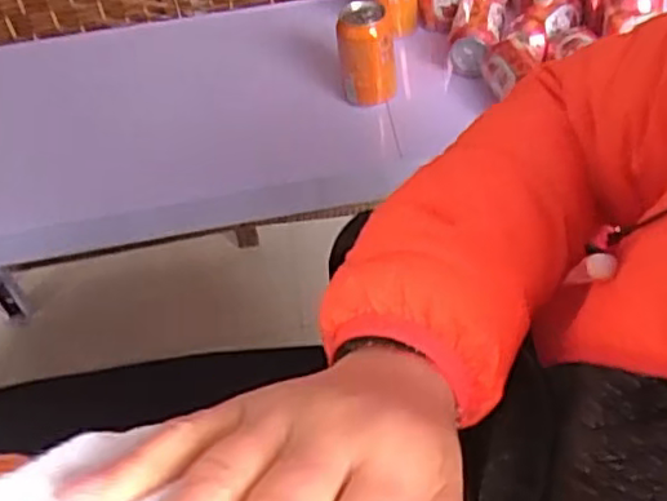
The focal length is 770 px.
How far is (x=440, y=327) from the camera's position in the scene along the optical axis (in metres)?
0.306

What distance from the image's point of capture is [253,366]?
63.0cm

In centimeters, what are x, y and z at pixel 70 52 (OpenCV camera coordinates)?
(-38.4, -29.4, 115.5)

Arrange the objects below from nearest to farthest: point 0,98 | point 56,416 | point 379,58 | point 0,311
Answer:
1. point 56,416
2. point 379,58
3. point 0,98
4. point 0,311

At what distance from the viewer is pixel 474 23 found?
0.924 meters

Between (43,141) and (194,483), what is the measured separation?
1.093 metres

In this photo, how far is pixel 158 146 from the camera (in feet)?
3.942

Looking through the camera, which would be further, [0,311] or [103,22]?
[0,311]

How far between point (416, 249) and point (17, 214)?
3.437 feet

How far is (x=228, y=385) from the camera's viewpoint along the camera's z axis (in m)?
0.636

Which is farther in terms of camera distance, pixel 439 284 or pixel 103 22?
pixel 103 22

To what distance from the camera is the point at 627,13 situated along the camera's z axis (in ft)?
2.748

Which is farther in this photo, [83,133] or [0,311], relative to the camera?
[0,311]

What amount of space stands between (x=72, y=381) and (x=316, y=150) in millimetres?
635

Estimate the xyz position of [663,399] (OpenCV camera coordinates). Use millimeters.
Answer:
(114, 51, 259)

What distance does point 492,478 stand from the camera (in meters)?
0.358

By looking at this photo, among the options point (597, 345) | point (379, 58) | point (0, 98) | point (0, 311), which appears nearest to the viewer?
point (597, 345)

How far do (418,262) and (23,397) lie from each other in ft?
1.315

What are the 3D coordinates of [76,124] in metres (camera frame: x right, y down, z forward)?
(-0.385, -0.193, 1.195)

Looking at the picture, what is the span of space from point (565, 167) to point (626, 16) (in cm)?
57.7

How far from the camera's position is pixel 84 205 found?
123.6cm

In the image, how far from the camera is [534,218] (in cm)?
35.5

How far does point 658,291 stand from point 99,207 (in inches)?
42.67
